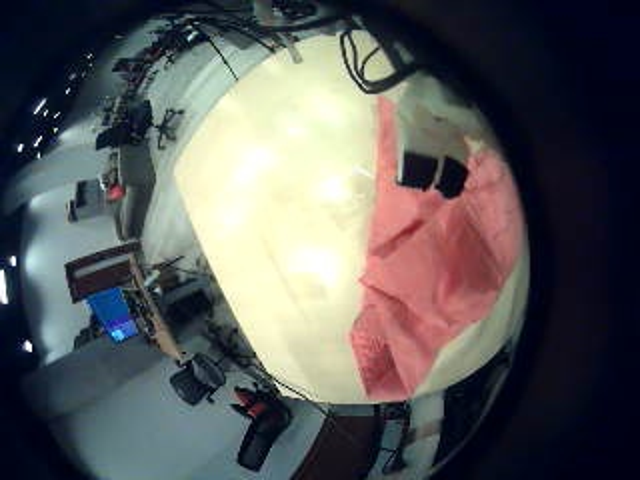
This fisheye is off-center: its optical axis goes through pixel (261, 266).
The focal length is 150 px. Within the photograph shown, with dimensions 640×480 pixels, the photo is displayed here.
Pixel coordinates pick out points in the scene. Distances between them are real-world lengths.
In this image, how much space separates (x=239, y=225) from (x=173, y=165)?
2.25 metres

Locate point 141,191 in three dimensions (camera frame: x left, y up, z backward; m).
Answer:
(2.315, 1.446, -2.166)

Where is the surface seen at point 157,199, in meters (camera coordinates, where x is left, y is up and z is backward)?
(1.837, 1.181, -2.144)

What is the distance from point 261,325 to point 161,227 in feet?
9.01

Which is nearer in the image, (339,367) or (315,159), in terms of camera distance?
(315,159)

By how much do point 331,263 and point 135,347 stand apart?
234.8 centimetres

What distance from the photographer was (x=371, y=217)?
15.4cm

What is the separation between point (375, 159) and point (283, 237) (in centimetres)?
17.0

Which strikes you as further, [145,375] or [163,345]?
[145,375]

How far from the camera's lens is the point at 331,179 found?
0.17 meters

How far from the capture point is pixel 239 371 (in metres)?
1.73

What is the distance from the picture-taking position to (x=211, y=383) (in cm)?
142.9

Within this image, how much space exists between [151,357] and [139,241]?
3.22 meters

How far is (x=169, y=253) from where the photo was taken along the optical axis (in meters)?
2.31

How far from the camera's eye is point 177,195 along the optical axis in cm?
172.8

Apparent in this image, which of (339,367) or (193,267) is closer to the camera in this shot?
(339,367)

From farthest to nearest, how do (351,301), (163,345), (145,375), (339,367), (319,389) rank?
(145,375)
(163,345)
(319,389)
(339,367)
(351,301)

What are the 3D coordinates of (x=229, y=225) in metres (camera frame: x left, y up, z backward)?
(0.066, 0.083, -0.290)

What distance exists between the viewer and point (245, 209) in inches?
10.10

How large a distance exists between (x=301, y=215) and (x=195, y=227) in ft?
0.91

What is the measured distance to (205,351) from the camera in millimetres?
1980

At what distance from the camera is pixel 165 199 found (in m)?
1.96

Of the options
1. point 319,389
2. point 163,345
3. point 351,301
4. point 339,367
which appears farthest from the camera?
point 163,345
